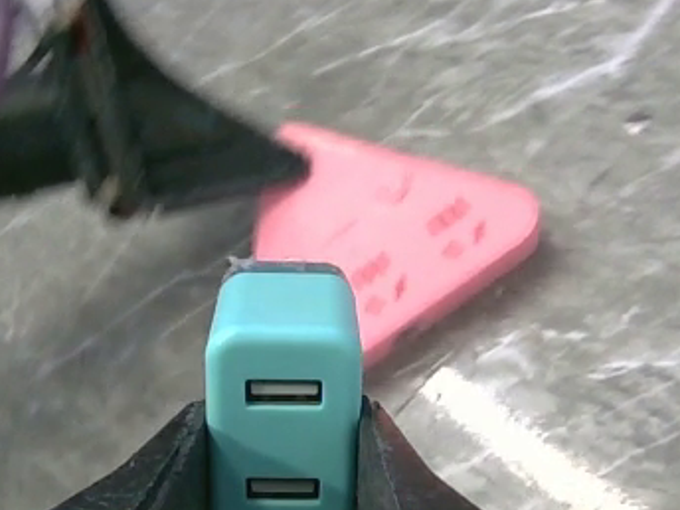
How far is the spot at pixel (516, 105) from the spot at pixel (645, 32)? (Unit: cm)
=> 7 cm
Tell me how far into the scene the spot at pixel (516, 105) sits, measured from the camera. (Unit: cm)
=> 41 cm
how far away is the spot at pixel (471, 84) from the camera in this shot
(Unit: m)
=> 0.43 m
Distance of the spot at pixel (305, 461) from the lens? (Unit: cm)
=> 11 cm
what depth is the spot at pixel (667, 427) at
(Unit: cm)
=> 30 cm
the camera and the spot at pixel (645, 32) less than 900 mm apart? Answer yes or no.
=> Yes
